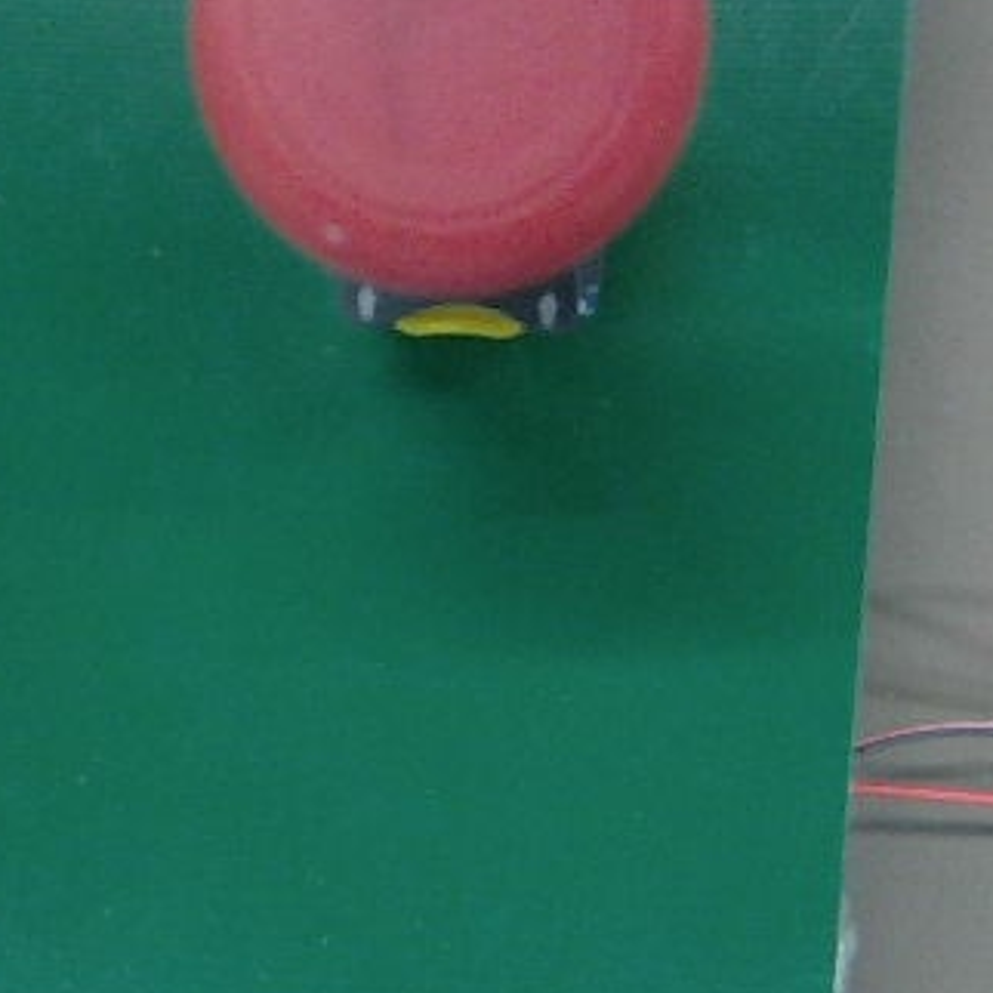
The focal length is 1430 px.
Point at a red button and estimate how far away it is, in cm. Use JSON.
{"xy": [454, 16], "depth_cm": 12.7}
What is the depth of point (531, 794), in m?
0.185
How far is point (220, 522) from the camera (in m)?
0.180
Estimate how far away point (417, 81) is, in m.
0.128
